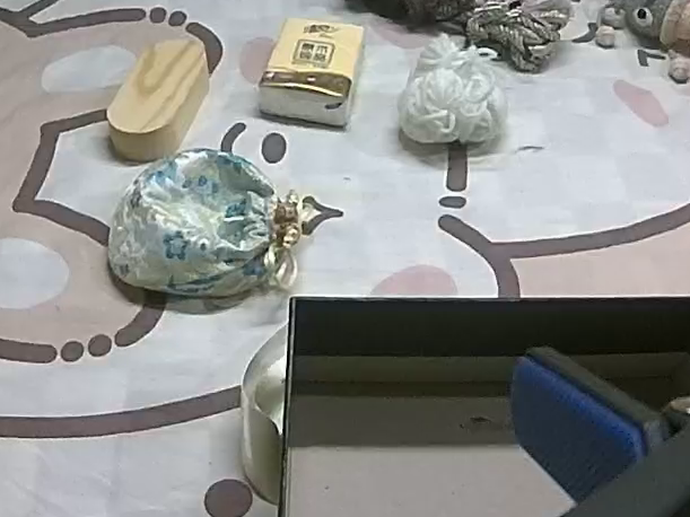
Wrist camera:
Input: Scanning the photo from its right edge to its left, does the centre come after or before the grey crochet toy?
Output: after
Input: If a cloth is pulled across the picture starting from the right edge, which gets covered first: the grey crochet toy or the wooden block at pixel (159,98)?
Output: the grey crochet toy
